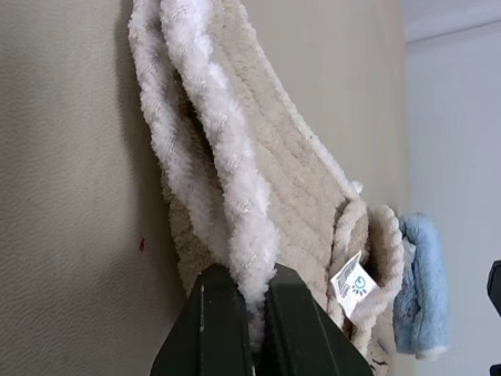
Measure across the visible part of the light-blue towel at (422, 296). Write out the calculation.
Actual size ≈ 15.7 cm
Opposite edges: (422, 215), (422, 358)
Apparent size = 358 - 215 = 143 px
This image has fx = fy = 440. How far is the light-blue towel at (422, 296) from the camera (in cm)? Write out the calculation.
Depth = focal length * actual size / apparent size = 440 * 15.7 / 143 = 48.3 cm
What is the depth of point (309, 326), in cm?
7.1
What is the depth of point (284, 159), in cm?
16.7
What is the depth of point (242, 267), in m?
0.08
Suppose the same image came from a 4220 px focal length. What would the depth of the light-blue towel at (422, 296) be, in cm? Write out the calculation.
Depth = focal length * actual size / apparent size = 4220 * 15.7 / 143 = 463.3 cm
